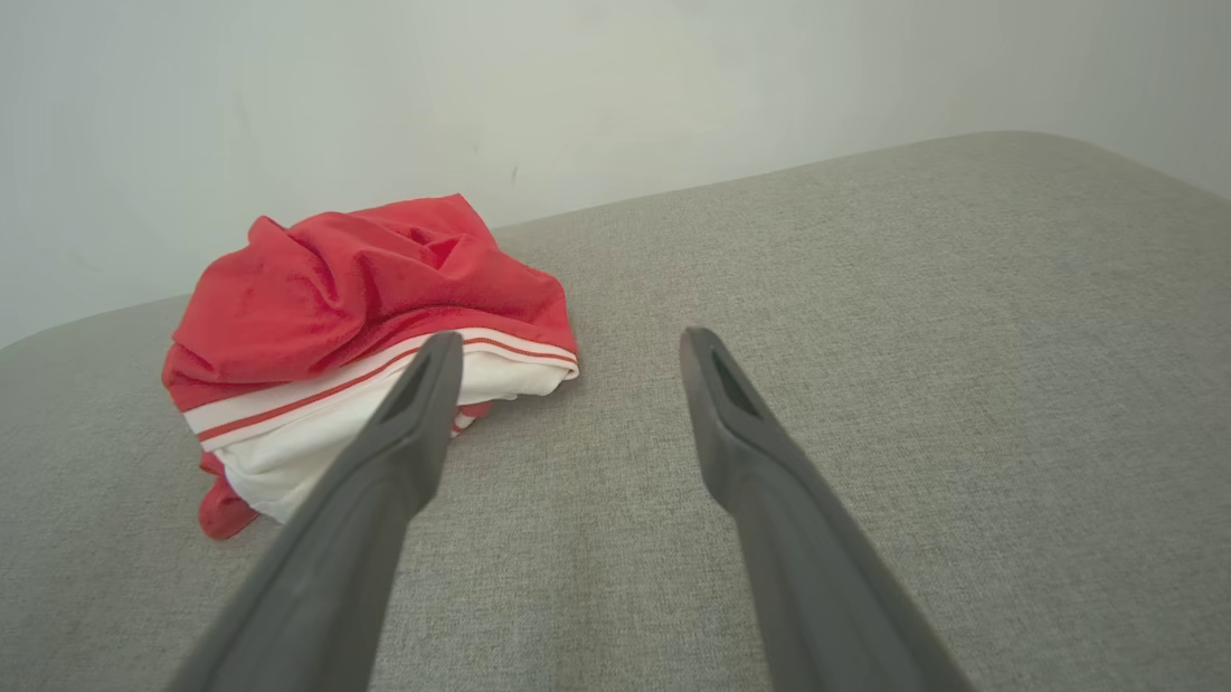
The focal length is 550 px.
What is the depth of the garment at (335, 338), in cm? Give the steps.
Actual span ~ 14.7 cm
Edge pixels: (184, 412), (507, 256)
Apparent span = sqrt((507 - 184)**2 + (412 - 256)**2) = 359 px
Distance = focal length * actual span / apparent span = 550 * 14.7 / 359 = 22.5 cm
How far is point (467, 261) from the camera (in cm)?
25.1
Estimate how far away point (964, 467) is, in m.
0.18
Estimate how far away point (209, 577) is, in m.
0.21
